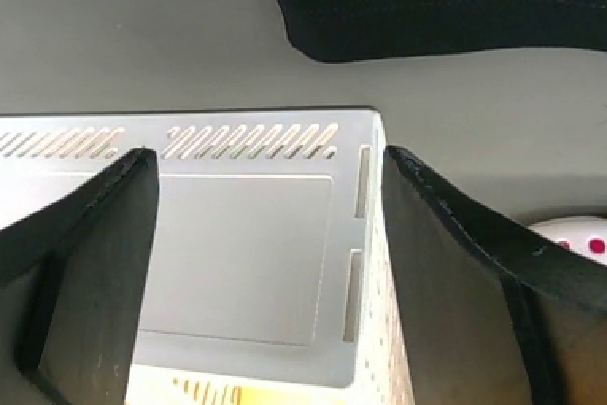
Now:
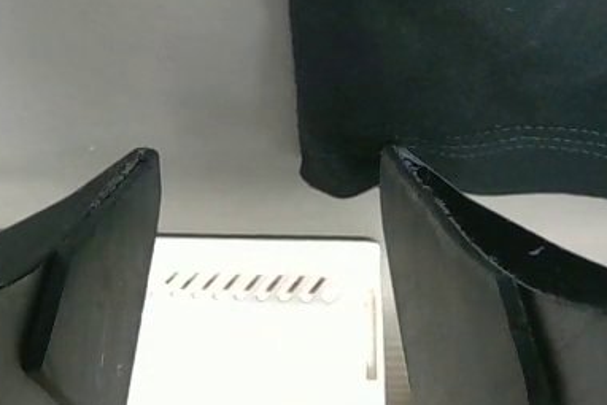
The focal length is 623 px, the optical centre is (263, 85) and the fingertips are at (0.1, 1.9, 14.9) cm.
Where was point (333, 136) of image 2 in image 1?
[305, 0]
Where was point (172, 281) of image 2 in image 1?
[184, 154]
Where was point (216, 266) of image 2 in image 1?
[223, 136]
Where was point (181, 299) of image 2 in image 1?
[193, 165]
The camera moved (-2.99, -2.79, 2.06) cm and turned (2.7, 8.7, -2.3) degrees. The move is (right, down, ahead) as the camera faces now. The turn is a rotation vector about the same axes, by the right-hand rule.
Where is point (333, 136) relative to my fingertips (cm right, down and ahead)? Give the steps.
Match in image 1: (305, 0)
Lens distortion: small
Corrected for the turn = (305, 0) rotated by (-2.7, -8.7, 2.3) degrees = (213, 30)
Parallax in x = 213 - 333 = -120 px
Pixels from centre = 213 - 263 = -50 px
Depth = (focal length × move right - pixels from centre × move ahead) / parallax = (623 × (-2.99) - (-50) × 2.06) / (-120) = (-1862.77 - (-103)) / (-120) = -1759.77 / (-120) = 14.7 cm
Right of the camera = (x - centre x) × depth / focal length = (333 - 263) × 14.7 / 623 = 1.7 cm
Down from the camera = (y - centre y) × depth / focal length = (136 - 85) × 14.7 / 623 = 1.2 cm
From the fingertips = (right, down, depth) - fingertips = (1.7, 1.2, 14.7) - (0.1, 1.9, 14.9) = (1.6, -0.7, -0.2) cm
Would the fingertips close on that exact spot? yes
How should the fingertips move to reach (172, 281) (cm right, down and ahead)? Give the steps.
Match in image 1: (184, 154)
Lens distortion: small
Corrected for the turn = (184, 154) rotated by (-2.7, -8.7, 2.3) degrees = (81, 181)
Parallax in y = 181 - 281 = -100 px
Pixels from centre = 181 - 85 = 96 px
Depth = (focal length × move down - pixels from centre × move ahead) / parallax = (623 × (-2.79) - 96 × 2.06) / (-100) = (-1738.17 - 197.76) / (-100) = -1935.93 / (-100) = 19.4 cm
Right of the camera = (x - centre x) × depth / focal length = (172 - 263) × 19.4 / 623 = -2.8 cm
Down from the camera = (y - centre y) × depth / focal length = (281 - 85) × 19.4 / 623 = 6.1 cm
From the fingertips = (right, down, depth) - fingertips = (-2.8, 6.1, 19.4) - (0.1, 1.9, 14.9) = (-2.9, 4.2, 4.5) cm
Would the fingertips close on that exact spot? no
